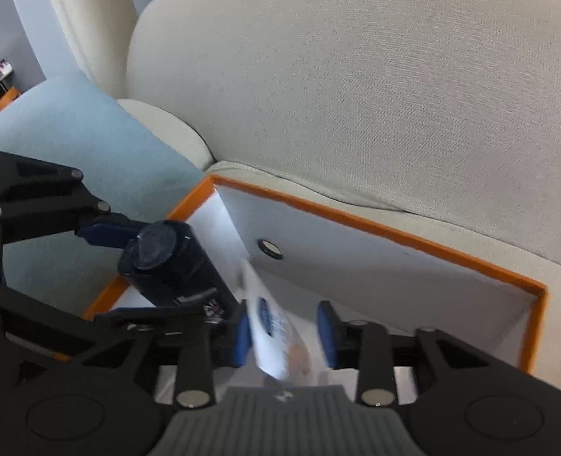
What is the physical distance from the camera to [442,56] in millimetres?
212

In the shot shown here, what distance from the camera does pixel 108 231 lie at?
0.168 meters

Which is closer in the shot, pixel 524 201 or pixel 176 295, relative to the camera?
pixel 176 295

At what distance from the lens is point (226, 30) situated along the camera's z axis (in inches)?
13.66

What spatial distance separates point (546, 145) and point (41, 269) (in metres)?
0.483

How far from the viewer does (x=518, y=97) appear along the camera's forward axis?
0.183 metres

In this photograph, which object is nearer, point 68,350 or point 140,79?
point 68,350

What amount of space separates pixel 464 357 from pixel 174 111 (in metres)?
0.533

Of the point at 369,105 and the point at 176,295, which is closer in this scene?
the point at 176,295

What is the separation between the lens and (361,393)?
5.8 centimetres

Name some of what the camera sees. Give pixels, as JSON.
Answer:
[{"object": "white printed packet", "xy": [275, 328]}]

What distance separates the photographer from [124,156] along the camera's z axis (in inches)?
12.27

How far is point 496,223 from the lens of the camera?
24.5cm

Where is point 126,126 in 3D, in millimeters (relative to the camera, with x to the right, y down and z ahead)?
(-186, -124, 334)

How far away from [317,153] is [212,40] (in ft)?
0.723

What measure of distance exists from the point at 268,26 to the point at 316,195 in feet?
0.699

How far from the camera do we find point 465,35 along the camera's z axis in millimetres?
190

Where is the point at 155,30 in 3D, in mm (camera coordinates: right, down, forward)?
(-218, -343, 434)
